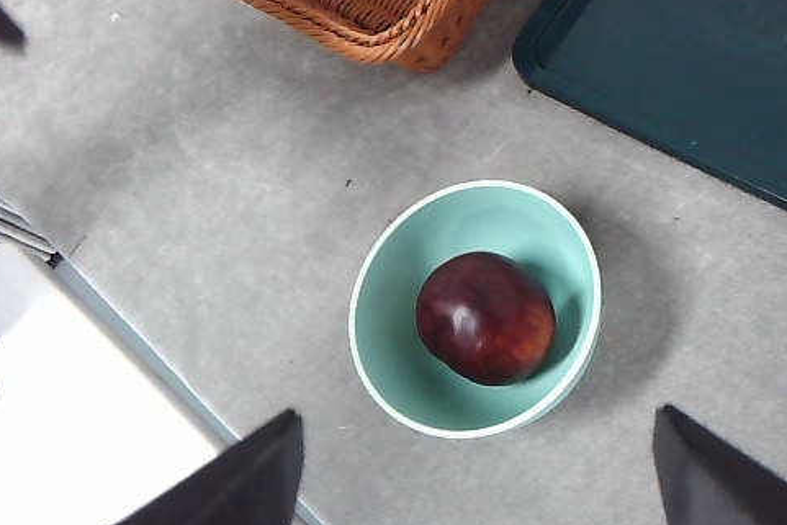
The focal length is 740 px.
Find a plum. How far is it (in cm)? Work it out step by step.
Position in the image: (483, 313)
Opposite edges: (431, 276), (542, 359)
Size in the image = sqrt((542 - 431)^2 + (359 - 276)^2) = 139 px
Actual size: about 6.3 cm
Depth = focal length * actual size / size in the image = 740 * 6.3 / 139 = 33.5 cm
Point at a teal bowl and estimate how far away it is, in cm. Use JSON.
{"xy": [512, 219], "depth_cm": 35.9}
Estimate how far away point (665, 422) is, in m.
0.115
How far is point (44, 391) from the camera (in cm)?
46.8
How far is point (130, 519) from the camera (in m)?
0.087
